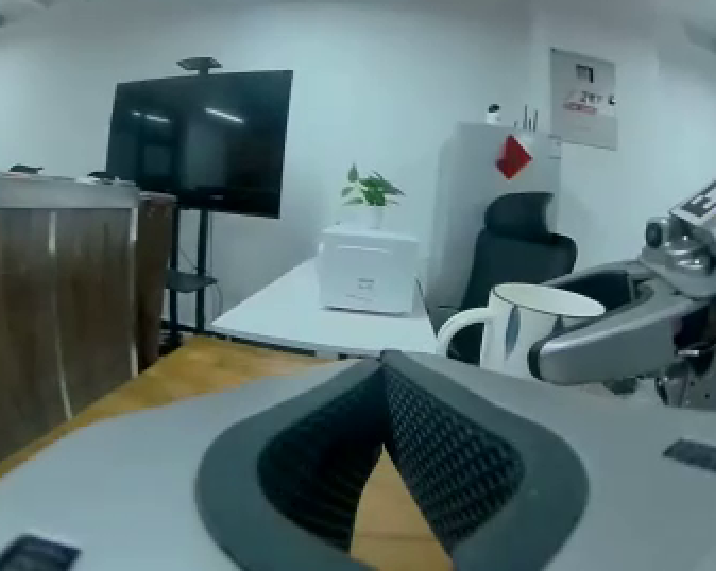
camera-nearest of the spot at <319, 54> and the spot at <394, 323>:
spot at <394, 323>
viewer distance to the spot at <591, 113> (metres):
1.45
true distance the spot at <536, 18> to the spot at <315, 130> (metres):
1.63
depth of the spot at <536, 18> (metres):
1.36
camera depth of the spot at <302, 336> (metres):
0.87
